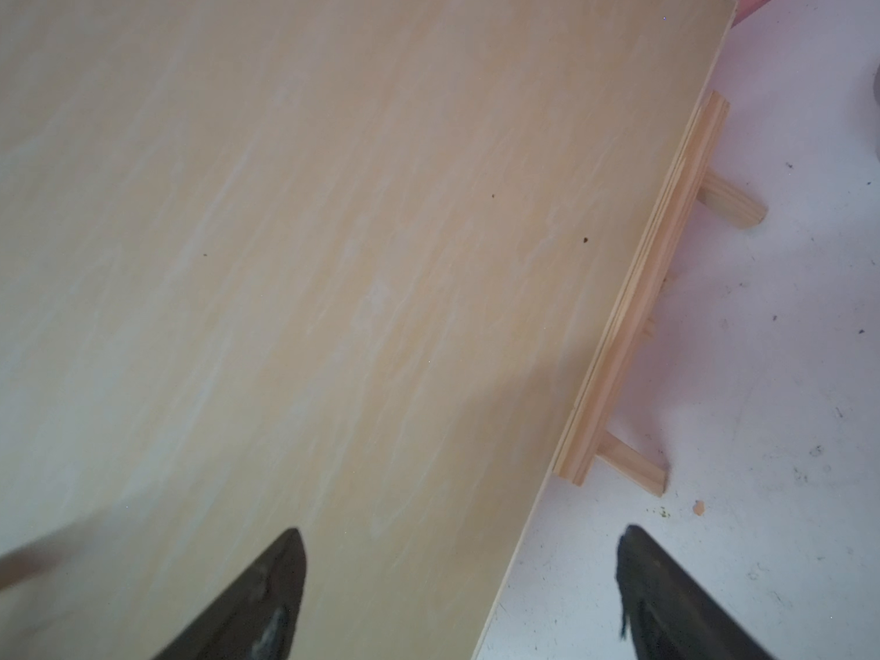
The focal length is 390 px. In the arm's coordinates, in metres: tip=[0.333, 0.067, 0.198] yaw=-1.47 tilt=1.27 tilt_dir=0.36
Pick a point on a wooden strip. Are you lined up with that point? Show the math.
Wooden strip: pixel (620, 455)
Going straight down, the gripper lands at: (695, 622)
Gap right in the image ≈ -0.007 m
Gap up in the image ≈ 0.076 m
Image right, in the arm's axes = (cos(yaw), sin(yaw)) = (cos(-1.47), sin(-1.47)) = (0.101, -0.995)
Image up, in the arm's axes = (-sin(yaw), cos(yaw)) = (0.995, 0.101)
Move = gap right · image right + gap up · image up = -0.007 · (0.101, -0.995) + 0.076 · (0.995, 0.101) = (0.075, 0.015) m
New position = tip + move = (0.333, 0.067) + (0.075, 0.015) = (0.408, 0.082) m
Distance to move = √(0.075² + 0.015²) = 0.076 m
Lined up (within 0.02 m)? 0.076 ≥ 0.02, so no
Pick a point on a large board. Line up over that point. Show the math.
Large board: pixel (288, 214)
Going straight down, the gripper lands at: (695, 622)
Gap right in the image ≈ -0.053 m
Gap up in the image ≈ 0.118 m
Image right, in the arm's axes = (cos(yaw), sin(yaw)) = (cos(-1.47), sin(-1.47)) = (0.101, -0.995)
Image up, in the arm's axes = (-sin(yaw), cos(yaw)) = (0.995, 0.101)
Move = gap right · image right + gap up · image up = -0.053 · (0.101, -0.995) + 0.118 · (0.995, 0.101) = (0.112, 0.065) m
New position = tip + move = (0.333, 0.067) + (0.112, 0.065) = (0.445, 0.132) m
Distance to move = √(0.112² + 0.065²) = 0.129 m
Already lined up (within 0.02 m)? 0.129 ≥ 0.02, so no
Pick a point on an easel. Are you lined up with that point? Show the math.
Easel: pixel (574, 463)
Going straight down, the gripper lands at: (695, 622)
Gap right in the image ≈ -0.013 m
Gap up in the image ≈ 0.055 m
Image right, in the arm's axes = (cos(yaw), sin(yaw)) = (cos(-1.47), sin(-1.47)) = (0.101, -0.995)
Image up, in the arm's axes = (-sin(yaw), cos(yaw)) = (0.995, 0.101)
Move = gap right · image right + gap up · image up = -0.013 · (0.101, -0.995) + 0.055 · (0.995, 0.101) = (0.053, 0.018) m
New position = tip + move = (0.333, 0.067) + (0.053, 0.018) = (0.386, 0.085) m
Distance to move = √(0.053² + 0.018²) = 0.056 m
Lined up (within 0.02 m)? 0.056 ≥ 0.02, so no
